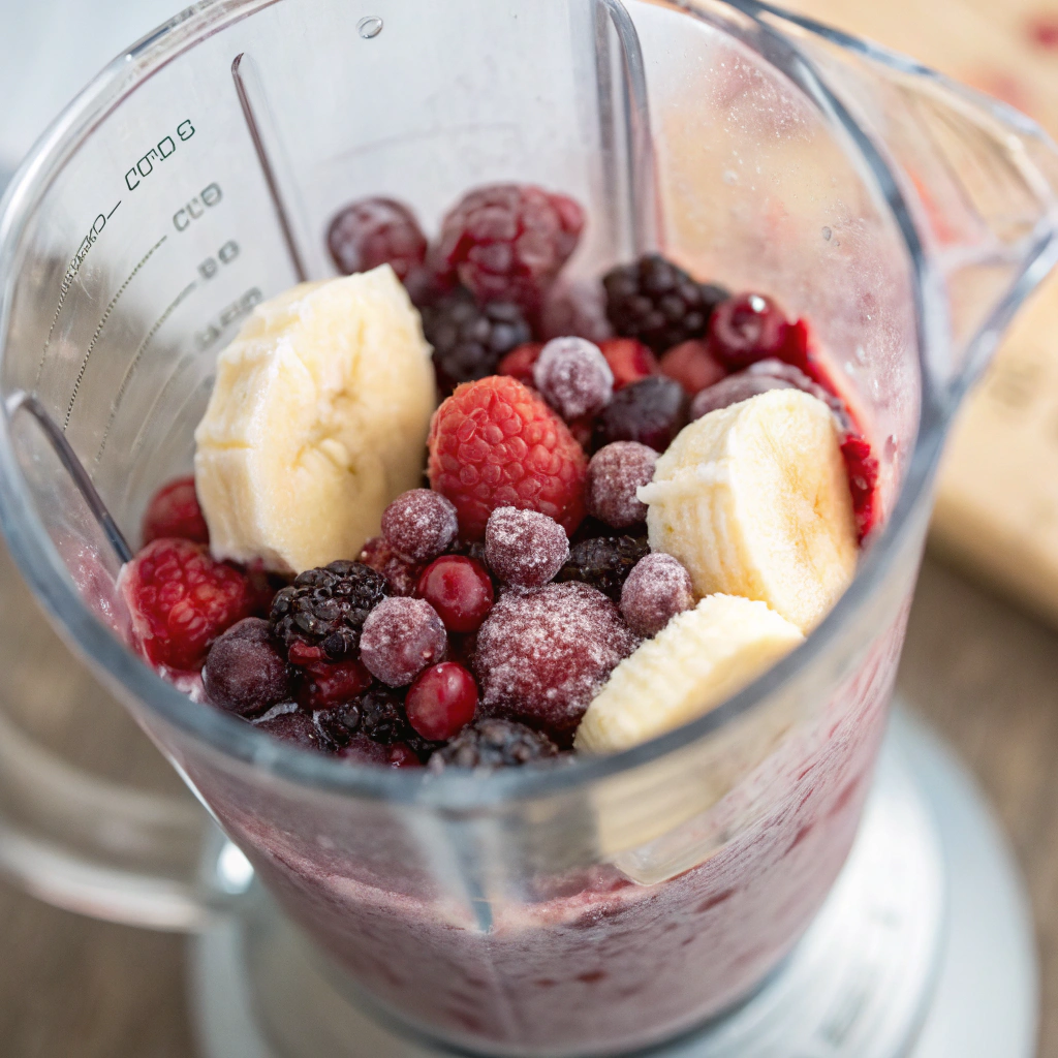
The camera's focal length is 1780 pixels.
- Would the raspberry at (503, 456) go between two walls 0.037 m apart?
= yes
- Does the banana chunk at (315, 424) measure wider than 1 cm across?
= yes
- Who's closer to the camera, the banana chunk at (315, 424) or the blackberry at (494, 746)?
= blackberry
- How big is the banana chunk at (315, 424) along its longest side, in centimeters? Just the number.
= 3.9
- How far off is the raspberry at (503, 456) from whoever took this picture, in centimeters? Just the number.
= 20.5
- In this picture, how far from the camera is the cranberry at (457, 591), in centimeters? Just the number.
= 19.8
